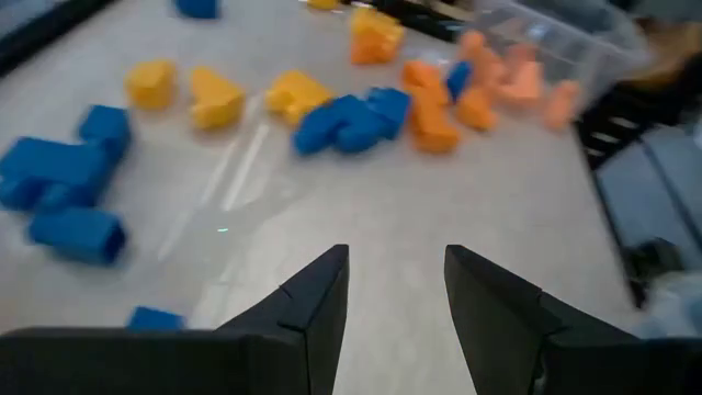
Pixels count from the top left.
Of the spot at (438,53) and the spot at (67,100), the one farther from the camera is the spot at (438,53).
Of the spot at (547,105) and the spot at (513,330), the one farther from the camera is the spot at (547,105).
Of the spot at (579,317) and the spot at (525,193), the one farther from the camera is the spot at (525,193).
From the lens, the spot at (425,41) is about 63.8 cm away.
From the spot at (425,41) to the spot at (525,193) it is 34.2 cm.
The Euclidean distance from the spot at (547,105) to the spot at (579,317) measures 58.9 cm.
